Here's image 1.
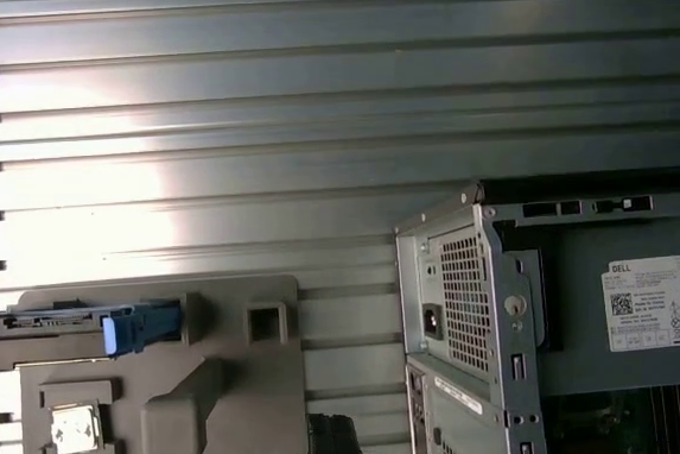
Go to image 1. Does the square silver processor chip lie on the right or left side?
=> left
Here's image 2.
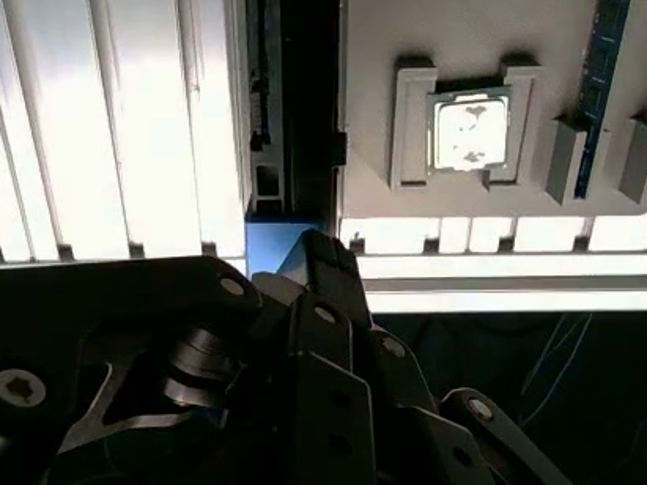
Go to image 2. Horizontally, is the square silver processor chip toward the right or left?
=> right
